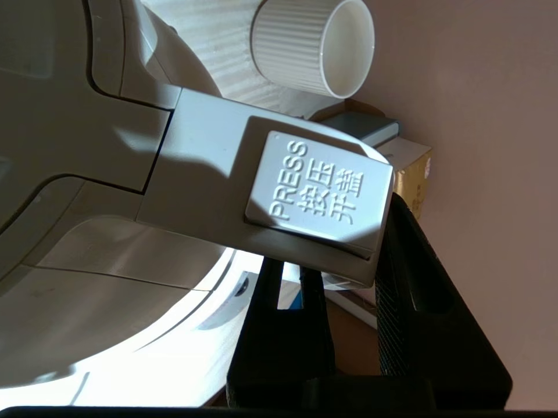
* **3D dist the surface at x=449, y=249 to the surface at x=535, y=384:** 340 mm
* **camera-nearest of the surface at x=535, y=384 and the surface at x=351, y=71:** The surface at x=351, y=71
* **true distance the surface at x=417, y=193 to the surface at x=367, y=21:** 220 mm
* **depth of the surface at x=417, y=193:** 475 mm
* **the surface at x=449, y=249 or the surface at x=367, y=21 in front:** The surface at x=367, y=21
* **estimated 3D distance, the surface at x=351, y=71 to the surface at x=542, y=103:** 212 mm
